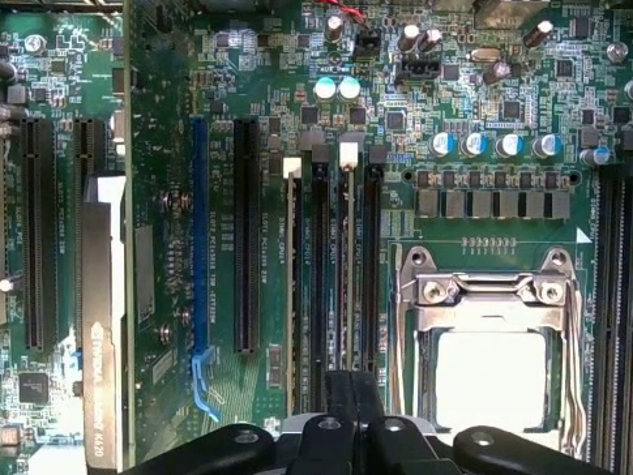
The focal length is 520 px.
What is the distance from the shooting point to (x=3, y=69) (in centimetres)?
19.2

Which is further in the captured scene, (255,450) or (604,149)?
(604,149)

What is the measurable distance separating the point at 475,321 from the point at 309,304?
65mm

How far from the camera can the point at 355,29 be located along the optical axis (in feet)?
0.65

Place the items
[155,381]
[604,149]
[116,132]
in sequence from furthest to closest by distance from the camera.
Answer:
[604,149] → [155,381] → [116,132]

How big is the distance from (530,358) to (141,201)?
0.16m

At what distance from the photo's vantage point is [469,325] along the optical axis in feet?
0.66

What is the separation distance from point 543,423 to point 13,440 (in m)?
0.21

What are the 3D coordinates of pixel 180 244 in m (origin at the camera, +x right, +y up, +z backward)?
(-0.046, -0.002, -0.175)

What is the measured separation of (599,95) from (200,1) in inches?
6.26

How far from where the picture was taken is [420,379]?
0.20 m

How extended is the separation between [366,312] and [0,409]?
0.15 m

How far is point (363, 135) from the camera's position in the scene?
20.1cm

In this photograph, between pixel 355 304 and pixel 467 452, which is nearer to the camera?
pixel 467 452

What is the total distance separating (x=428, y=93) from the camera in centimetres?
20.1

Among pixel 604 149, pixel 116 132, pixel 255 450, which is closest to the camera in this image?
pixel 255 450

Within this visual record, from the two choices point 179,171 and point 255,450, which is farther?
point 179,171

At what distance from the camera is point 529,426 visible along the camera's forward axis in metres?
0.20

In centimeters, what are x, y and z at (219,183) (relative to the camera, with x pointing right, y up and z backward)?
(-3.8, 2.1, -20.3)

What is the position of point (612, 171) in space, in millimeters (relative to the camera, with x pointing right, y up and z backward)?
(115, 26, -198)

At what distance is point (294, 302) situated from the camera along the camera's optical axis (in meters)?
0.20

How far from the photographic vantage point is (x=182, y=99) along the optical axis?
0.575 feet

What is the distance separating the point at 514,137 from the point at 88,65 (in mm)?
168
